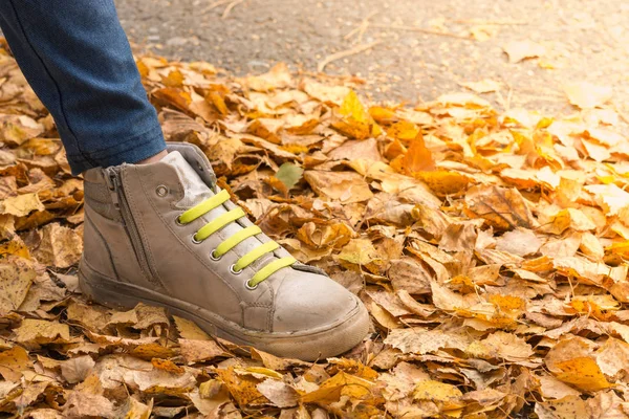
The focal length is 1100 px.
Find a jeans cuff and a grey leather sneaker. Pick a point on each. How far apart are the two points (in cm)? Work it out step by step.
Jeans cuff: pixel (121, 152), depth: about 90.2 cm
Grey leather sneaker: pixel (207, 261), depth: about 91.7 cm
Offset in the image plane: about 11.4 cm
Depth offset = 91.7 - 90.2 = 1.5 cm
Straight-line distance = sqrt(offset in the image plane^2 + depth offset^2) = sqrt(11.4^2 + 1.5^2) = 11.5 cm
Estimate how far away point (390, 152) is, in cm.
121.5
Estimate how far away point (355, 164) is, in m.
1.18
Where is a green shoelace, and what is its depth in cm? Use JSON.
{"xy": [234, 238], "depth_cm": 92.1}
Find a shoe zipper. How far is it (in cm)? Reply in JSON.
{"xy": [129, 223], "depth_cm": 92.6}
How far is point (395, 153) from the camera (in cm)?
121.5
